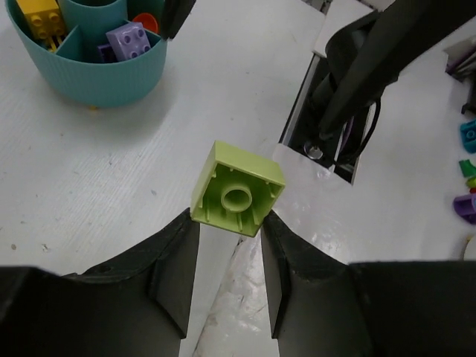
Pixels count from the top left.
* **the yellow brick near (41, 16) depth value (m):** 0.28
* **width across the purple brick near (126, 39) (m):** 0.04
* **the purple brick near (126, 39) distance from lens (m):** 0.28
